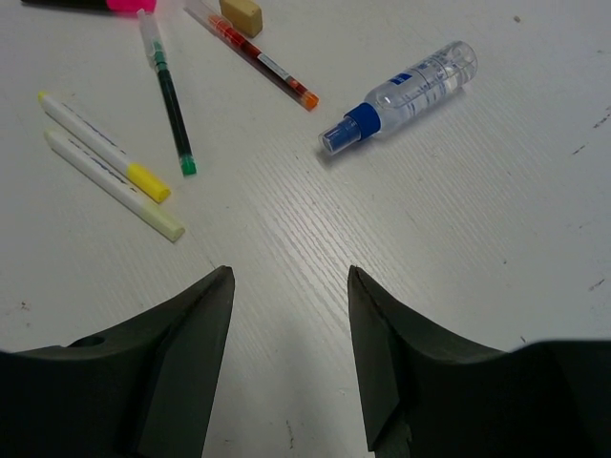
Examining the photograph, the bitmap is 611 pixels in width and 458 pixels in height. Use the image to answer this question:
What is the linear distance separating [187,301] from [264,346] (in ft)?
0.454

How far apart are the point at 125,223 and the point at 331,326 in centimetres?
15.4

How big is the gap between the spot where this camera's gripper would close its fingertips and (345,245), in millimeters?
111

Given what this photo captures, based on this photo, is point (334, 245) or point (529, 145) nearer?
point (334, 245)

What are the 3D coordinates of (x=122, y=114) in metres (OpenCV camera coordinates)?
(-0.135, -0.088, 0.274)

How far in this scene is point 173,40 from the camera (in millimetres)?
295

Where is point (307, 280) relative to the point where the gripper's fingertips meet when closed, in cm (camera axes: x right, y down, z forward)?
(0.8, 1.3, 9.7)

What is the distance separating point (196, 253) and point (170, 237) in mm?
20

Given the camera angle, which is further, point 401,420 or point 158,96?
point 158,96

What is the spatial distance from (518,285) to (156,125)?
11.05 inches

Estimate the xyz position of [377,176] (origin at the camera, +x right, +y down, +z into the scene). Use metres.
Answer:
(0.052, -0.042, 0.270)

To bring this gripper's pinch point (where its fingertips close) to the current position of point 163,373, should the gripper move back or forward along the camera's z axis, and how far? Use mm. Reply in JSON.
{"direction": "back", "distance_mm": 71}

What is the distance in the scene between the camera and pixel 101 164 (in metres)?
0.255

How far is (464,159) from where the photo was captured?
278 mm

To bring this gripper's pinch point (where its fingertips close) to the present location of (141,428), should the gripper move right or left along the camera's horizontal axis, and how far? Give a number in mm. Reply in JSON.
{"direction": "left", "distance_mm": 24}

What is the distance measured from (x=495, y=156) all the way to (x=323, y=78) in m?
0.144

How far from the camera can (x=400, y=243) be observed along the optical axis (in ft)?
0.843

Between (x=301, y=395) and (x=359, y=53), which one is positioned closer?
(x=301, y=395)

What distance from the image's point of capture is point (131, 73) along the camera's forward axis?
284mm

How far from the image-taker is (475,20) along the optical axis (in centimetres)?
31.5

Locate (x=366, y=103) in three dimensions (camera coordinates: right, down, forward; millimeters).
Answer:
(42, -91, 258)

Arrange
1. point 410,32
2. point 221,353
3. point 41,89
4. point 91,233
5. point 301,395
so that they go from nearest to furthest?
point 221,353, point 301,395, point 91,233, point 41,89, point 410,32

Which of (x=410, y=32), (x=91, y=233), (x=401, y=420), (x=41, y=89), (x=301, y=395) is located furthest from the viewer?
(x=410, y=32)

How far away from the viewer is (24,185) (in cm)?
25.6

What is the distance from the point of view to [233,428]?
8.67 inches

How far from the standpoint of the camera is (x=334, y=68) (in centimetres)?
29.4

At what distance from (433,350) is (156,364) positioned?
2.16 inches
